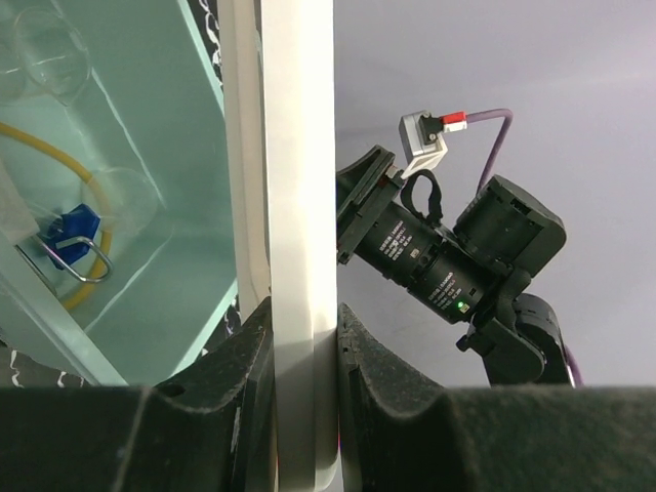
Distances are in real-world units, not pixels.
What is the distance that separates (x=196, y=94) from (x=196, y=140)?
43 mm

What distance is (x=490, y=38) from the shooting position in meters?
0.576

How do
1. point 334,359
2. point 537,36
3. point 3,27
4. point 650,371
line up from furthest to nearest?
point 650,371
point 537,36
point 3,27
point 334,359

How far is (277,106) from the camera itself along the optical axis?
0.102 m

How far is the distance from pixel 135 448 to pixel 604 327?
0.707 metres

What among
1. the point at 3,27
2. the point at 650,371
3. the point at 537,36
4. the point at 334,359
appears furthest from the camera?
the point at 650,371

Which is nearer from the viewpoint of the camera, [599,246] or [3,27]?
[3,27]

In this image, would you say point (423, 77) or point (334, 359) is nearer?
point (334, 359)

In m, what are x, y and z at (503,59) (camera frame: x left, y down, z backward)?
(-0.226, -0.240, -0.576)

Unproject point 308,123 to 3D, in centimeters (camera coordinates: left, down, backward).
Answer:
(0.5, -2.8, -10.3)

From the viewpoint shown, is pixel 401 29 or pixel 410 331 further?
pixel 410 331

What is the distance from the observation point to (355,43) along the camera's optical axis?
63.7cm

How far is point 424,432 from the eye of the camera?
3.2 cm

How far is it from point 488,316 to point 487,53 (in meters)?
0.396

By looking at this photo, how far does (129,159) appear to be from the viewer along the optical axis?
0.407 metres

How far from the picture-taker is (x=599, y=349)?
62.1cm

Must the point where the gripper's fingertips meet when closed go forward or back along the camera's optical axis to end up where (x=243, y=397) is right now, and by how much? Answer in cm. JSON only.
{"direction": "back", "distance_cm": 8.0}

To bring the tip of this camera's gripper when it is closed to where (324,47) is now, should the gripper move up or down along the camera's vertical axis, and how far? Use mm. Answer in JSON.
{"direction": "up", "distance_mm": 65}

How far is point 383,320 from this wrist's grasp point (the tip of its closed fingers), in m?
0.592

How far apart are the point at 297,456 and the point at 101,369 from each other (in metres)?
0.190

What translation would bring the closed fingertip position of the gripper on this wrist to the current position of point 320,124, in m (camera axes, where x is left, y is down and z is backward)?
(-0.005, -0.048, 0.045)

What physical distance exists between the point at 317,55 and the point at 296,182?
0.029m

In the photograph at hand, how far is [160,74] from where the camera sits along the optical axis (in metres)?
0.347

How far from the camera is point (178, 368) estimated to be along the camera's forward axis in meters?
0.310

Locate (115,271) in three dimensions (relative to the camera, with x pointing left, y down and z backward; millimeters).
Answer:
(200, 24, -408)

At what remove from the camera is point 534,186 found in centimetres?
60.0

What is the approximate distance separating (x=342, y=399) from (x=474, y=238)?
0.995 feet
